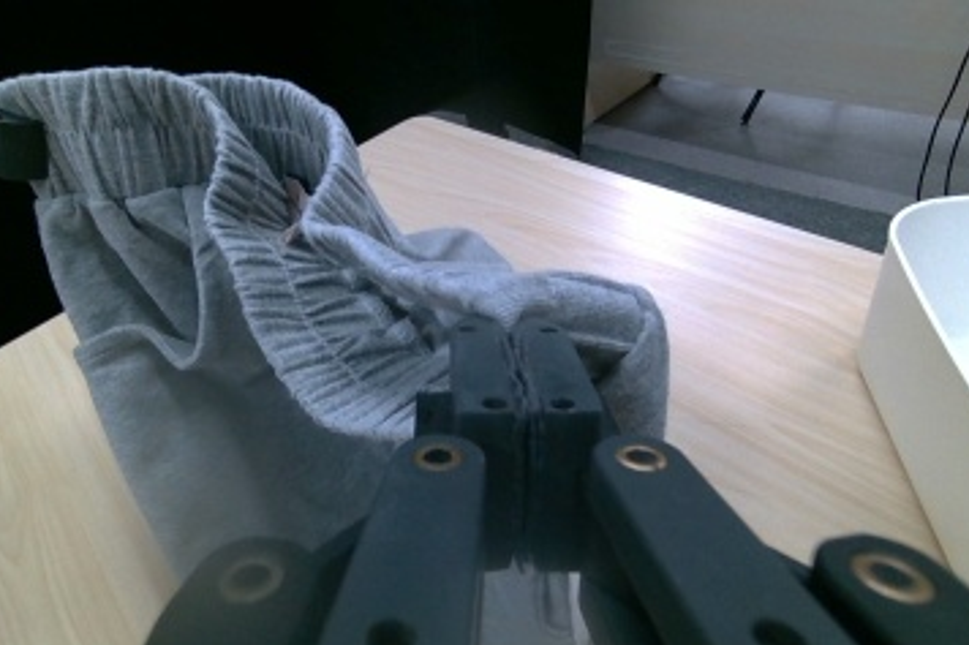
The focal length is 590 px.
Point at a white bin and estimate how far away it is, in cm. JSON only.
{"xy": [967, 455], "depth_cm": 23.1}
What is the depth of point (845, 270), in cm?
40.0
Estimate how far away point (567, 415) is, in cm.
7.9
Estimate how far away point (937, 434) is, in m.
0.25
